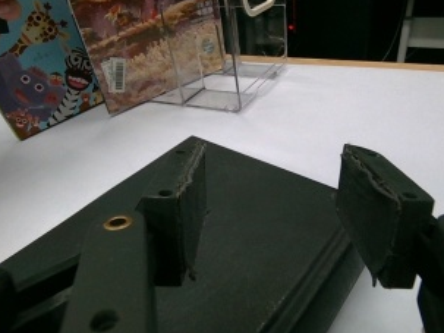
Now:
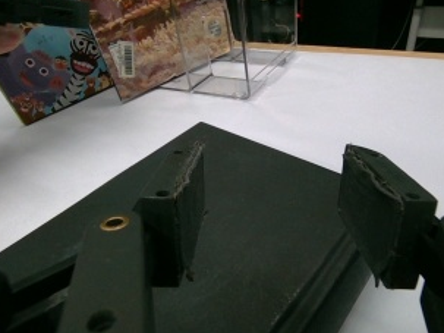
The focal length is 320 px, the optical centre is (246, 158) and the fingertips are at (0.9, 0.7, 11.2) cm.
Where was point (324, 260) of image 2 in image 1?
[308, 268]
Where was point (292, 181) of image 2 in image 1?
[279, 192]
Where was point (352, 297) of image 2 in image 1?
[336, 303]
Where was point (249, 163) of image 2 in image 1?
[238, 176]
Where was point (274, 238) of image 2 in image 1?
[261, 248]
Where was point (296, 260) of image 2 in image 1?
[282, 269]
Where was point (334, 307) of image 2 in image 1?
[317, 314]
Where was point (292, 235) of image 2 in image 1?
[278, 245]
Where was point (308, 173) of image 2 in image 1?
[295, 185]
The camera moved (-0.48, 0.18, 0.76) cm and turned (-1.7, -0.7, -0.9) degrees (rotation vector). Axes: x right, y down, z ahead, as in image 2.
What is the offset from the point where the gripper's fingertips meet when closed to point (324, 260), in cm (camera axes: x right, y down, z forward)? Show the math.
Same point in image 1: (308, 268)
Lens distortion: small
With the camera's turn undone = (308, 268) rotated by (1.7, 0.7, 0.9) degrees = (310, 259)
Parallax in x = 310 − 324 = -14 px
Pixels from centre = 310 − 246 = 64 px
Depth = (focal length × move right − pixels from centre × move ahead) ÷ parallax = (320 × (-0.48) − 64 × 0.76) ÷ (-14) = (-153.6 − 48.64) ÷ (-14) = -202.24 ÷ (-14) = 14.4 cm
Right of the camera = (x − centre x) × depth ÷ focal length = (324 − 246) × 14.4 ÷ 320 = 3.5 cm
Down from the camera = (y − centre y) × depth ÷ focal length = (260 − 158) × 14.4 ÷ 320 = 4.6 cm
From the fingertips = (right, down, depth) − fingertips = (3.5, 4.6, 14.4) − (0.9, 0.7, 11.2) = (2.6, 3.9, 3.2) cm
Between the fingers? no
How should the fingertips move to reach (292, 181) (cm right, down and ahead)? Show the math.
Same point in image 1: (279, 192)
Lens distortion: small
With the camera's turn undone = (279, 192) rotated by (1.7, 0.7, 0.9) degrees = (282, 183)
Parallax in x = 282 − 292 = -10 px
Pixels from centre = 282 − 246 = 36 px
Depth = (focal length × move right − pixels from centre × move ahead) ÷ parallax = (320 × (-0.48) − 36 × 0.76) ÷ (-10) = (-153.6 − 27.36) ÷ (-10) = -180.96 ÷ (-10) = 18.1 cm
Right of the camera = (x − centre x) × depth ÷ focal length = (292 − 246) × 18.1 ÷ 320 = 2.6 cm
Down from the camera = (y − centre y) × depth ÷ focal length = (181 − 158) × 18.1 ÷ 320 = 1.3 cm
From the fingertips = (right, down, depth) − fingertips = (2.6, 1.3, 18.1) − (0.9, 0.7, 11.2) = (1.7, 0.6, 6.9) cm
Between the fingers? no
